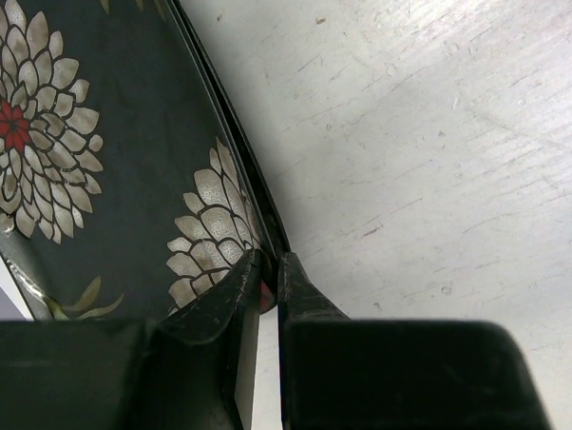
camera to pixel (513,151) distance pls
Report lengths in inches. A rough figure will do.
6 in.
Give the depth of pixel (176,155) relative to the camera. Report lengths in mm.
175 mm.
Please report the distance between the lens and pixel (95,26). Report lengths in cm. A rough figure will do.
17 cm.
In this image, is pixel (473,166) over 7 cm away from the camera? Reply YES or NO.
YES.
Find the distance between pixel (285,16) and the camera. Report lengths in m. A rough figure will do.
0.16 m.
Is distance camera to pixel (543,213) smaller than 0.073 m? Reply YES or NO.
NO.
